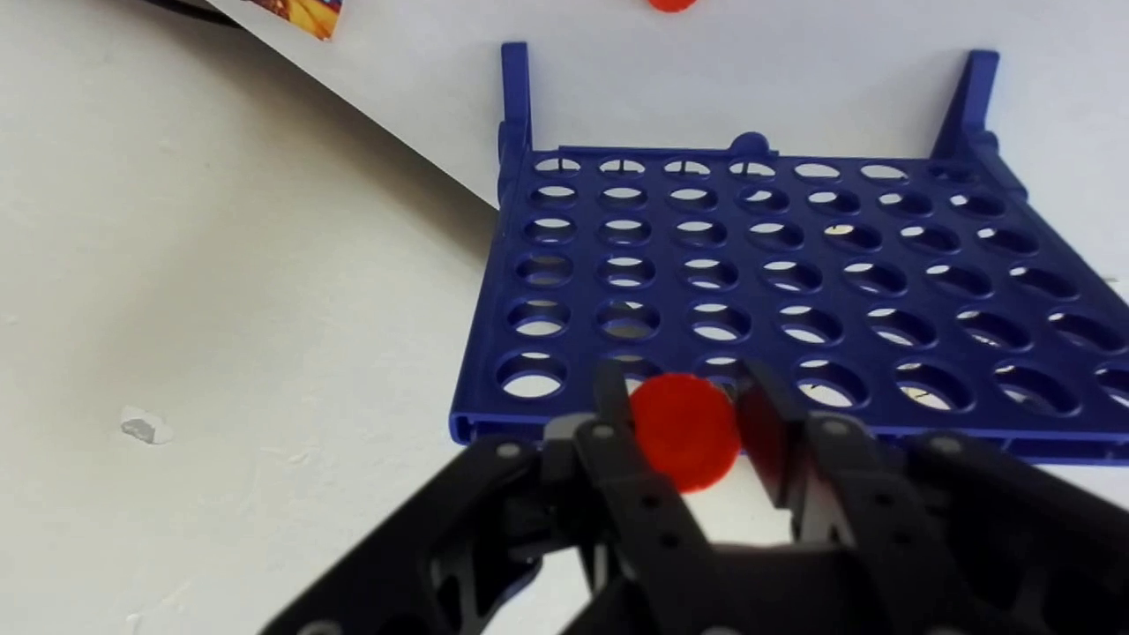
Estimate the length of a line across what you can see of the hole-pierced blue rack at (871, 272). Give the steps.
Actual size ~ 25.0 cm
Edge pixels: (493, 239), (1081, 258)
Size in the image = sqrt((1081 - 493)**2 + (258 - 239)**2) = 588 px
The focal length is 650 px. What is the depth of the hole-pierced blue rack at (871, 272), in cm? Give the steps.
Depth = focal length * actual size / size in the image = 650 * 25.0 / 588 = 27.6 cm
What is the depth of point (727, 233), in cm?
28.9
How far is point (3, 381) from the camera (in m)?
0.257
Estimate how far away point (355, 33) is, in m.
0.361
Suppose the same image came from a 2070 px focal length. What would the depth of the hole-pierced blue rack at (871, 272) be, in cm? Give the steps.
Depth = focal length * actual size / size in the image = 2070 * 25.0 / 588 = 88.0 cm
